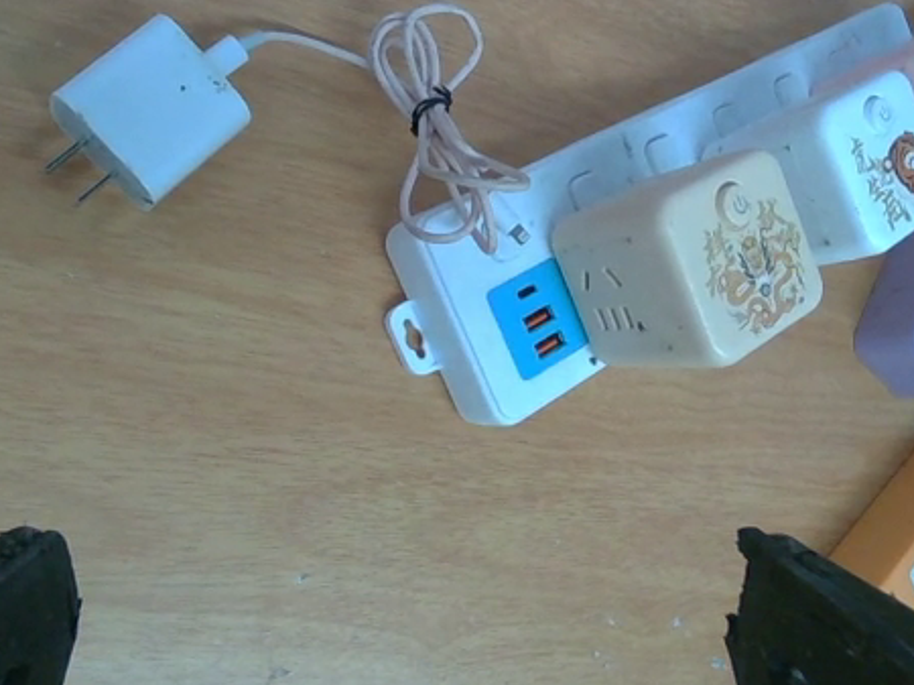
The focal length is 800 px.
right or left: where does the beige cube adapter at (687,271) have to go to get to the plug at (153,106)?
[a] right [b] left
b

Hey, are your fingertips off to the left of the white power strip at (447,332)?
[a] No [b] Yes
b

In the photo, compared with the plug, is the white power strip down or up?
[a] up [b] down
b

